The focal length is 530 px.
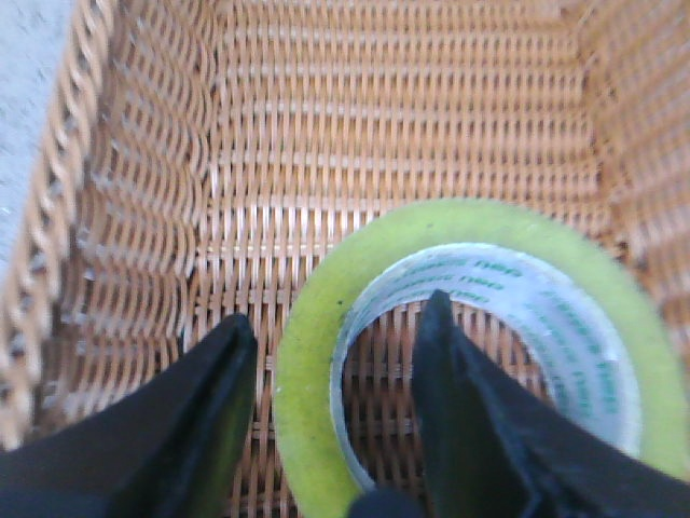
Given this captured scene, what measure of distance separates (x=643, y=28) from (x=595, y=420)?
167 millimetres

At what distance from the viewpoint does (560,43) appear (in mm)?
263

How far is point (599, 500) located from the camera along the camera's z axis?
62mm

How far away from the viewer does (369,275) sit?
157mm

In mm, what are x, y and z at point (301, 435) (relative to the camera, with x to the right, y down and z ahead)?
(-12, 52, 137)

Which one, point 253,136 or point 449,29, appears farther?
point 449,29

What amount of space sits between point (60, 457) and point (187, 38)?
0.202 m

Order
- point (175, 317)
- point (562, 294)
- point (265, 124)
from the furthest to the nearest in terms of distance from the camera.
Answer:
point (265, 124), point (175, 317), point (562, 294)

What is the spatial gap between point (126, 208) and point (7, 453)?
12.6 cm

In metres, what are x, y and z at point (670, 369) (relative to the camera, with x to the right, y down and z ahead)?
(0.092, 0.038, 0.151)

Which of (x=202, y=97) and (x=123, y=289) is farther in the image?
(x=202, y=97)

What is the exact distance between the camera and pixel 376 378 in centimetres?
20.0

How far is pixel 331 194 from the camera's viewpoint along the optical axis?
22.9 centimetres

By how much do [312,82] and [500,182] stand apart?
100 millimetres

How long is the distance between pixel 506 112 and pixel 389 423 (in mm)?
150

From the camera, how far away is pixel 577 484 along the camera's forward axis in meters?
0.066

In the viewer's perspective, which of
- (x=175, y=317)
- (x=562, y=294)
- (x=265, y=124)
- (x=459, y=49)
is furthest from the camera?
(x=459, y=49)

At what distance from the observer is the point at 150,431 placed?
7.2 cm

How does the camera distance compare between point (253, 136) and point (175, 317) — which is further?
point (253, 136)

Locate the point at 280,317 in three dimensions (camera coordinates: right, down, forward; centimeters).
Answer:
(-2.5, 3.2, 20.6)

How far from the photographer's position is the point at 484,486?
8.5 cm

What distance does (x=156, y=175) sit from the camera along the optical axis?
20.0 centimetres

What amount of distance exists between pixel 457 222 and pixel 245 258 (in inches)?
3.61
